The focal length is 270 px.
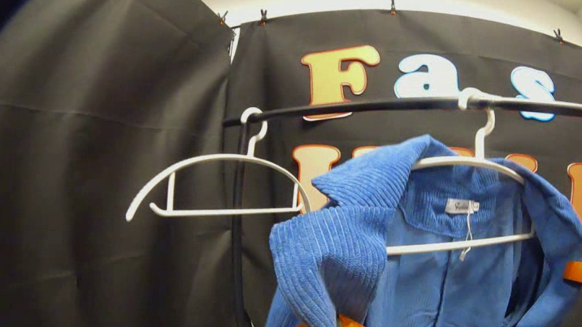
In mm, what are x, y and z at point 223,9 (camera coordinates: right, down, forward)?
(-462, -1092, 1313)

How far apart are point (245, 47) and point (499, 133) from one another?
1131mm

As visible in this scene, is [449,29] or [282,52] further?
[282,52]

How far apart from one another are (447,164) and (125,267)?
28.24 inches

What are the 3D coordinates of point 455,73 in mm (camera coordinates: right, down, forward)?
(556, -383, 731)

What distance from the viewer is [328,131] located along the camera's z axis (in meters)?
0.89

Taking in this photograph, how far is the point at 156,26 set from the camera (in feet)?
2.12

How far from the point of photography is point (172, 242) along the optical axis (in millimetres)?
694

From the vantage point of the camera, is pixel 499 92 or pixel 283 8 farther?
pixel 283 8

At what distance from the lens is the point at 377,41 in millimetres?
871

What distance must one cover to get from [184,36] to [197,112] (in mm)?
346

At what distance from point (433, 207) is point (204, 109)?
87.7 centimetres

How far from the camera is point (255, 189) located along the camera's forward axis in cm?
98.6

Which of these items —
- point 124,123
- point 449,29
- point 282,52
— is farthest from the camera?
point 282,52

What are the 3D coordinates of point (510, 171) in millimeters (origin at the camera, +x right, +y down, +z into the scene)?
(257, 4, 226)

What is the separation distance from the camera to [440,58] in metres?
0.76

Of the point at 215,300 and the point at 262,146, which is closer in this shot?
the point at 215,300

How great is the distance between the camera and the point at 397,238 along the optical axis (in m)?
0.23

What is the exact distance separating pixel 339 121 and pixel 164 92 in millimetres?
596

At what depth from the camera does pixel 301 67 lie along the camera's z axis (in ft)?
3.22

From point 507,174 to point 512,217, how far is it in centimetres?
6.7

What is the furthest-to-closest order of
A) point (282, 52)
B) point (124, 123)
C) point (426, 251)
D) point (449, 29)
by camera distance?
point (282, 52)
point (449, 29)
point (124, 123)
point (426, 251)

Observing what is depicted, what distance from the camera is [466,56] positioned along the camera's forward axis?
71.3cm
